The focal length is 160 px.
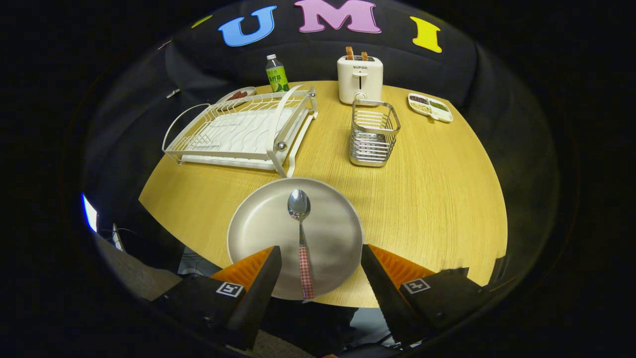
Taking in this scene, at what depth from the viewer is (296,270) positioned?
0.188 meters

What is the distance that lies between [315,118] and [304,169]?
0.594ft

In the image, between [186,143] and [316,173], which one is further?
[186,143]

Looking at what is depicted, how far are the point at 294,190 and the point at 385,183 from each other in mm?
145

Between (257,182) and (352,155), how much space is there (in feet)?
0.586

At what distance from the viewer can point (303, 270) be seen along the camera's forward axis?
175mm

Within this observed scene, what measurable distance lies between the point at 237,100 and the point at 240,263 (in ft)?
1.638

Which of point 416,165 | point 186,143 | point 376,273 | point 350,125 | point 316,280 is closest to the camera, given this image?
point 376,273

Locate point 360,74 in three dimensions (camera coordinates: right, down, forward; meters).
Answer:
(0.093, -0.305, 0.293)

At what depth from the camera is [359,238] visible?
182mm

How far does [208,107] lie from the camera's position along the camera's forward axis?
0.397 meters

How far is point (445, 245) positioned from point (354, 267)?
0.476 feet

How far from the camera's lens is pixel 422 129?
326 millimetres

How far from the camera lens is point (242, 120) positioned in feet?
1.358

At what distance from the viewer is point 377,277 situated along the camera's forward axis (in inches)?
3.59

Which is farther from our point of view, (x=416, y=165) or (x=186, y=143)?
(x=186, y=143)

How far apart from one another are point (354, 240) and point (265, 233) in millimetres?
127

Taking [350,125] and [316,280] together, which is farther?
[350,125]

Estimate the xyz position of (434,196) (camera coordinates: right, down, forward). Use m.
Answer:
(0.184, 0.020, 0.221)

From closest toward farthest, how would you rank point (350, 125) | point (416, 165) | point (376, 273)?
point (376, 273), point (416, 165), point (350, 125)

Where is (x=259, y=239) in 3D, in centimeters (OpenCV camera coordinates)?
(-9.3, 9.2, 21.6)

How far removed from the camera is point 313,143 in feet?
1.066

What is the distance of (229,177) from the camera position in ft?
1.002
